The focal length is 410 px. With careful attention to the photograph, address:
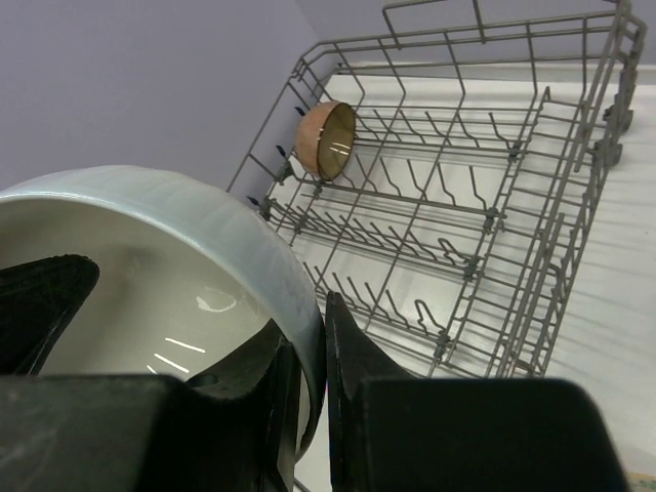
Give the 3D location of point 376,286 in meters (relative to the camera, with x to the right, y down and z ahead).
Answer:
(0.069, 0.055, 0.595)

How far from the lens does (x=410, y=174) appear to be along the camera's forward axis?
2.086 feet

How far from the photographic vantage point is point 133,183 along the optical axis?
105 mm

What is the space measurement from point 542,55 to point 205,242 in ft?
2.177

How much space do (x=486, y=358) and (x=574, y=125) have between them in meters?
0.332

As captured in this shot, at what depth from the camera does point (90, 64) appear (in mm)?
567

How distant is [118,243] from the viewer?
15.6cm

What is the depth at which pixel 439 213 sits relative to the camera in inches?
23.15

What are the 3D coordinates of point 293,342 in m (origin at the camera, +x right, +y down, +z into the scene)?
(-0.009, 0.023, 0.100)

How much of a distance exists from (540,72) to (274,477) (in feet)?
2.284

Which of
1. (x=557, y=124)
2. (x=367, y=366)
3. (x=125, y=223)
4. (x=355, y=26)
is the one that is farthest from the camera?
(x=355, y=26)

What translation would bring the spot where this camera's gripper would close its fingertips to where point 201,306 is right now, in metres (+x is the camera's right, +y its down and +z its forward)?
(-0.049, 0.006, 0.023)

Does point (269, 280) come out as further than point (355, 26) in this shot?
No

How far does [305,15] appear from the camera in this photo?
80.4cm

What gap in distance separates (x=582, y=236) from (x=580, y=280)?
0.182ft

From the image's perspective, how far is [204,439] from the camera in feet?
0.124

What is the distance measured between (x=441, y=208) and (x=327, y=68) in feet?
1.515

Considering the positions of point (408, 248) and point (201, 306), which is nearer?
point (201, 306)

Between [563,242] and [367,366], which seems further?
[563,242]

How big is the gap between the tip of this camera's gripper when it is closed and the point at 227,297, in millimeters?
41

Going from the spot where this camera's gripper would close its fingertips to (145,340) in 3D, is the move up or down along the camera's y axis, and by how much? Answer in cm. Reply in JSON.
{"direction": "down", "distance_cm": 2.1}

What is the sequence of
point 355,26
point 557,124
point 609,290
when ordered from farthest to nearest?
point 355,26 > point 557,124 > point 609,290

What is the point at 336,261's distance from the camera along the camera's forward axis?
64.5 cm

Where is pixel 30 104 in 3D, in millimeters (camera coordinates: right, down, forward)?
(-398, -192, 531)

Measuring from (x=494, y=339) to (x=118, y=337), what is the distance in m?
0.442

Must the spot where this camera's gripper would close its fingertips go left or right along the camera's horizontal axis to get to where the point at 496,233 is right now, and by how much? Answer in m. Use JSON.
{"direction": "right", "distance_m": 0.209}

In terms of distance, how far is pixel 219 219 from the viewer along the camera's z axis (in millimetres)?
108
